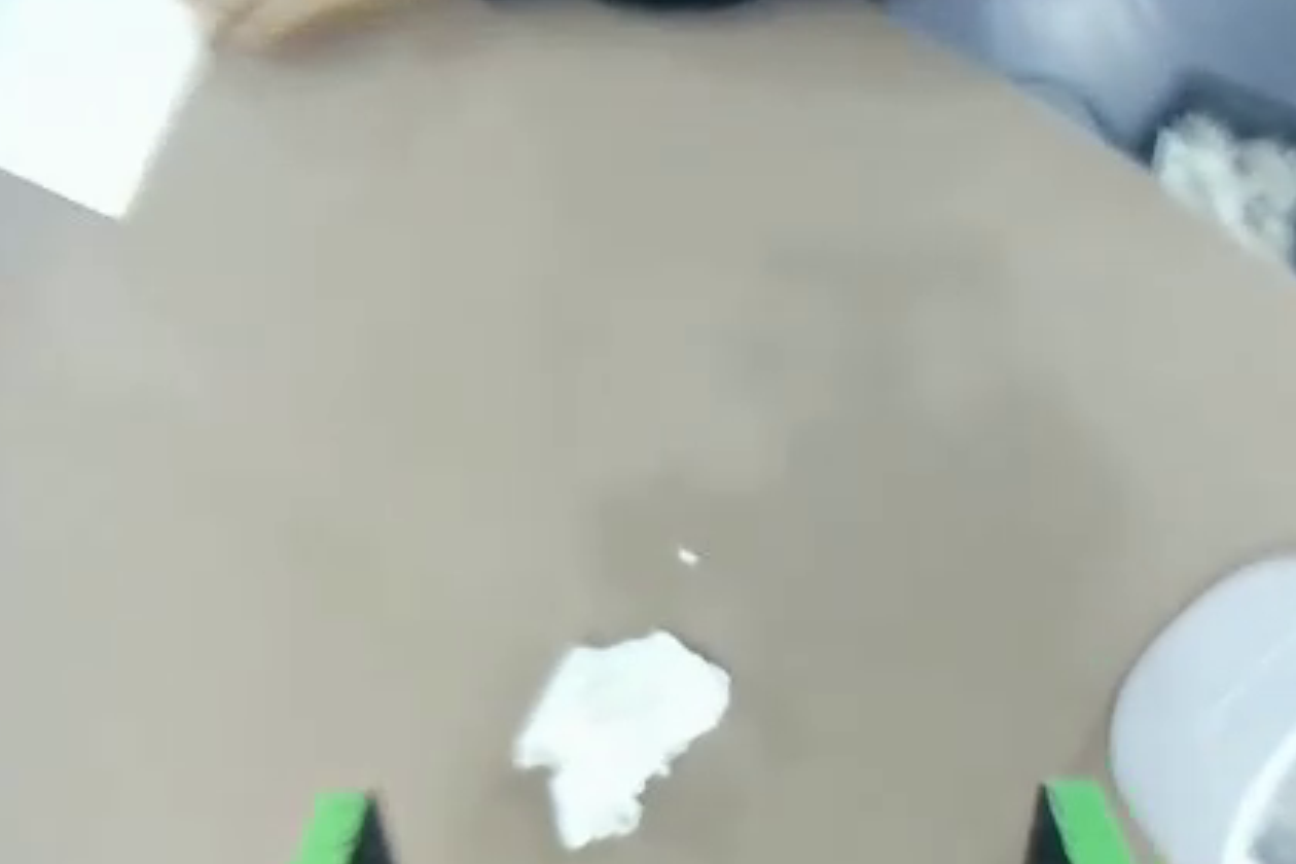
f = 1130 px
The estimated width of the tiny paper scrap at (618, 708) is 57 millimeters.
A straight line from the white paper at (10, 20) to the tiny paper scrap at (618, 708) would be 433 millimeters long.
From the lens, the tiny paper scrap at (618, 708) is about 421 millimeters away.
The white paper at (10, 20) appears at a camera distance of 389 millimeters.
